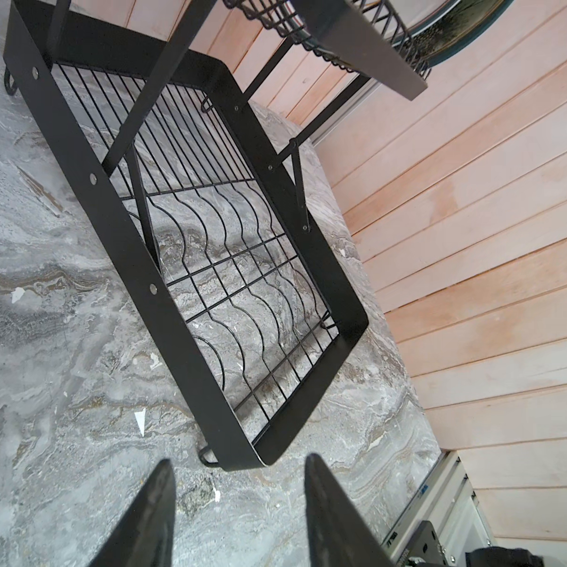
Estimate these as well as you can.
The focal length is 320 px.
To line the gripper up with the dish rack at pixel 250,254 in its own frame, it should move 0.019m right and 0.064m down.
